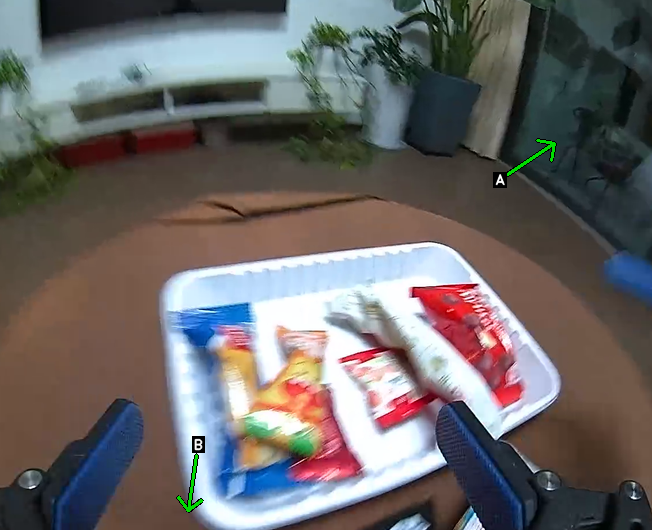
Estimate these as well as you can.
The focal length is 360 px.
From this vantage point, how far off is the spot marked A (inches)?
Approx. 96.2 inches
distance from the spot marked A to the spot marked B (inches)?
Approx. 129.0 inches
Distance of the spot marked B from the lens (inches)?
Approx. 6.9 inches
